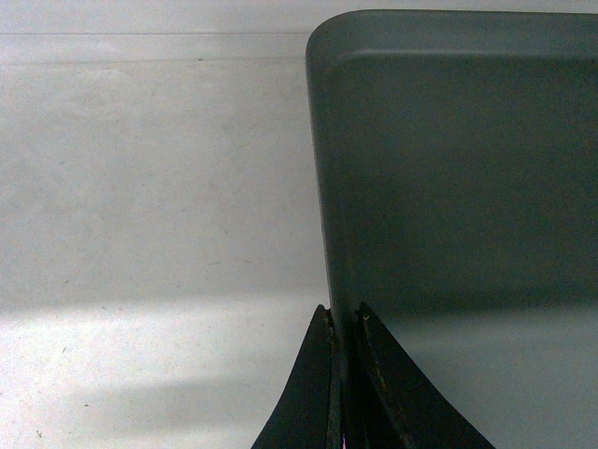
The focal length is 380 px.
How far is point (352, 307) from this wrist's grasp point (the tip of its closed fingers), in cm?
0.6

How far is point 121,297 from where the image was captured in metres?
0.197

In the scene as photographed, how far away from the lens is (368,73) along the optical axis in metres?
0.168

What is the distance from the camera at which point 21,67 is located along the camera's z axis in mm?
298

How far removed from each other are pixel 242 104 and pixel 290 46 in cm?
6.8

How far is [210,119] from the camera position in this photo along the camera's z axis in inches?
10.92

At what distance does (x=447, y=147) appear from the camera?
0.483 ft

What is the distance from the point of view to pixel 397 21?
0.169m

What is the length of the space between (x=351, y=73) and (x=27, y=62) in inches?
10.98

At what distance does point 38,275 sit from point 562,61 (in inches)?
11.55

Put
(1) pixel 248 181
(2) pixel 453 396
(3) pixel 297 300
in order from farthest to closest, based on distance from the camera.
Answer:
(1) pixel 248 181 → (3) pixel 297 300 → (2) pixel 453 396

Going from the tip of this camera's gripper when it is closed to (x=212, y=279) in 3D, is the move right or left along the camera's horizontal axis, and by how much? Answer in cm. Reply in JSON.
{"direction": "left", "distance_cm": 5.9}

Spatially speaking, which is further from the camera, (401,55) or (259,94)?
(259,94)

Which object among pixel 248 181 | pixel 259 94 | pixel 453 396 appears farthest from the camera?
pixel 259 94

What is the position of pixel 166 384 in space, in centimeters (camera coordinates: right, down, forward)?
(-6.4, 7.1, 17.4)

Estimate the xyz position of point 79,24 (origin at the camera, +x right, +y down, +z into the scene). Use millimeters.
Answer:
(-167, -154, 279)

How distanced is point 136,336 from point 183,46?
23.1 cm

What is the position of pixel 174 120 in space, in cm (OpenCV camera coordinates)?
(-9.6, -8.2, 27.5)

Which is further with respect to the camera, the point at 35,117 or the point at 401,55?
the point at 35,117

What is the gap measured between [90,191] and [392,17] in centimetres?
20.0

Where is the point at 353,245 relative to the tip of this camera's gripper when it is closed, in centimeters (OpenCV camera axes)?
(0.7, -1.8, 2.1)

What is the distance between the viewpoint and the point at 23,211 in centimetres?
22.6

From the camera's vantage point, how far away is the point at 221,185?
242 mm

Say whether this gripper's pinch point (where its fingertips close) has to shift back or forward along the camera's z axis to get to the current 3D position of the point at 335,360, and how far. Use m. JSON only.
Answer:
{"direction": "back", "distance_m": 0.018}

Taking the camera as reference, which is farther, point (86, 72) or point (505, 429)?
point (86, 72)

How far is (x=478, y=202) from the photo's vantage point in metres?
0.133

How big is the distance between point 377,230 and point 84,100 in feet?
0.879
